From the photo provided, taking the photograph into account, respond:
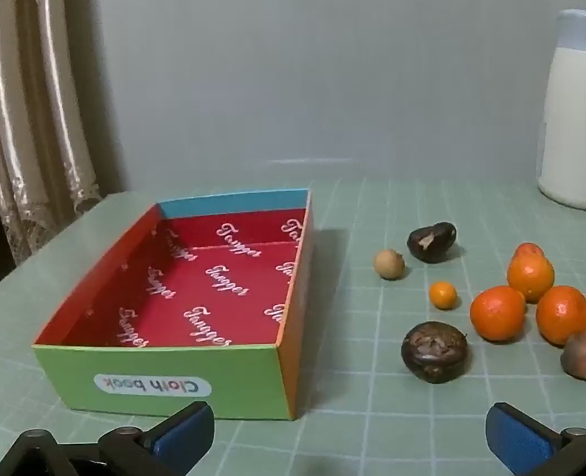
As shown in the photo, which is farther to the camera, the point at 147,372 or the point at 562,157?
the point at 562,157

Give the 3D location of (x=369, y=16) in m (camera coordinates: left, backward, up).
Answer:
(-0.099, -0.550, 0.333)

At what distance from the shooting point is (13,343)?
0.330 metres

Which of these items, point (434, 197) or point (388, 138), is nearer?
point (434, 197)

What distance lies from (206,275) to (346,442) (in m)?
0.229

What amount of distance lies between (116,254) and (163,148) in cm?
42.7

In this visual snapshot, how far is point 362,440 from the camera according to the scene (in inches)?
8.10

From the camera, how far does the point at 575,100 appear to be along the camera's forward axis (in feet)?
1.330

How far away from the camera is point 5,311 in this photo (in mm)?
389

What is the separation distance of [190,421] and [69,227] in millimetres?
594

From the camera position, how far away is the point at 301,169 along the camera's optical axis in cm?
68.0

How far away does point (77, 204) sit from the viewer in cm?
72.8

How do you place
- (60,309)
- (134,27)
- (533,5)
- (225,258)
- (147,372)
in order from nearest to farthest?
1. (147,372)
2. (60,309)
3. (225,258)
4. (533,5)
5. (134,27)

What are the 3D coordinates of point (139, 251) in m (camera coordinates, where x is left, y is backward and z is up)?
(0.151, -0.393, -0.009)

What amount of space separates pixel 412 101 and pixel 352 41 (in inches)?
5.07

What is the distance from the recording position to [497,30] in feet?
1.648

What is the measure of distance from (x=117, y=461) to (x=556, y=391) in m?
0.248

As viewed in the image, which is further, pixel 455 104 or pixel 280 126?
pixel 280 126

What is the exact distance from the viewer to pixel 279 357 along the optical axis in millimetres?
202

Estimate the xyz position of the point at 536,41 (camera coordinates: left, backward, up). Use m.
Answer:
(-0.338, -0.489, 0.308)

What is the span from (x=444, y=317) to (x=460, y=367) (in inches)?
2.22

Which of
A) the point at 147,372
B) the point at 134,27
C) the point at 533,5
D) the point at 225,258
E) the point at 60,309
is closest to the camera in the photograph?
the point at 147,372

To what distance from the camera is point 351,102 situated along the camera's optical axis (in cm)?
61.3
